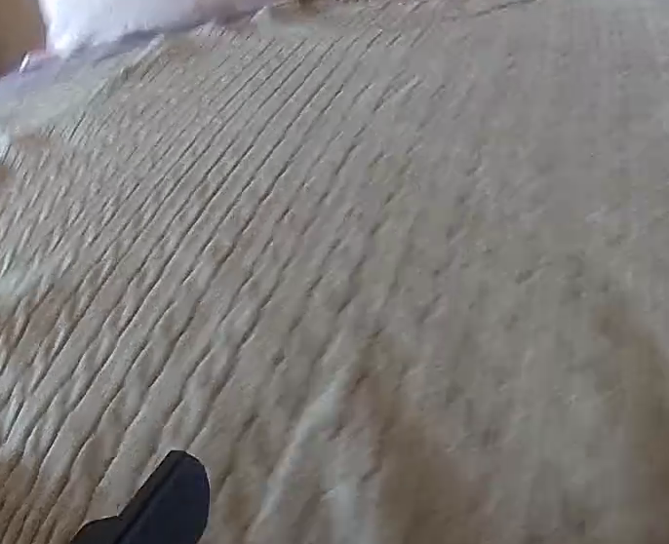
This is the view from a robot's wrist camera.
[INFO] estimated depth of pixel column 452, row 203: 0.214 meters
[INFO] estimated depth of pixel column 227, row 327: 0.196 meters
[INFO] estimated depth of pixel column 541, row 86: 0.267 meters
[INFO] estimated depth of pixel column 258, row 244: 0.226 meters
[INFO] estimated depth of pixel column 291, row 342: 0.183 meters
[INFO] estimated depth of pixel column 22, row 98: 0.534 meters
